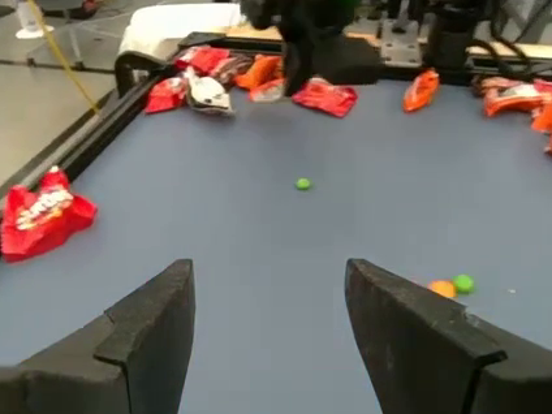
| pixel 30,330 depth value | 27.2 cm |
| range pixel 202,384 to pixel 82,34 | 358.5 cm |
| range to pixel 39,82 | 263.3 cm |
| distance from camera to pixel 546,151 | 45.6 cm |
